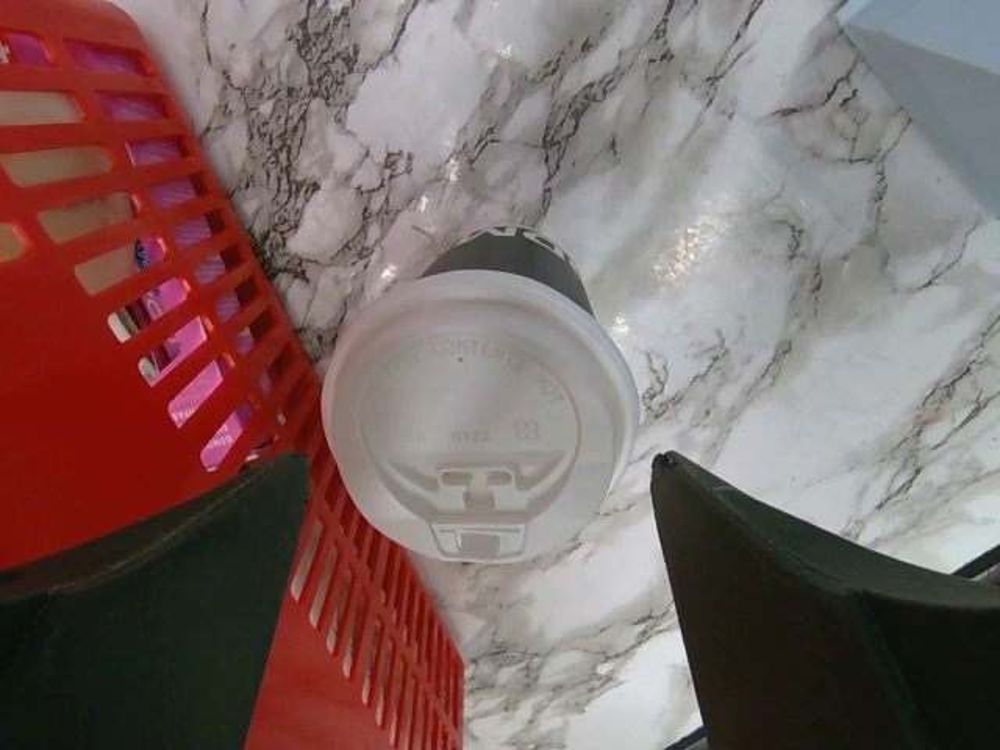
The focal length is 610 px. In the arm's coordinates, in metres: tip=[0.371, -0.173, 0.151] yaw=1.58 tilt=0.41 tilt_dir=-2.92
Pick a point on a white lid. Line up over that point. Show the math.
White lid: pixel (480, 402)
Spot straight below the gripper: (482, 438)
Gap right in the image ≈ 0.000 m
Gap up in the image ≈ 0.011 m
Image right, in the arm's axes = (cos(yaw), sin(yaw)) = (cos(1.58), sin(1.58)) = (-0.009, 1.000)
Image up, in the arm's axes = (-sin(yaw), cos(yaw)) = (-1.000, -0.009)
Move = gap right × image right + gap up × image up = 0.000 × (-0.009, 1.000) + 0.011 × (-1.000, -0.009) = (-0.011, 0.000) m
Target = tip + move = (0.371, -0.173) + (-0.011, 0.000) = (0.360, -0.173) m
Length of the move = √((-0.011)² + 0.000²) = 0.011 m
Lined up before the move (within 0.02 m)? 0.011 < 0.02, so yes
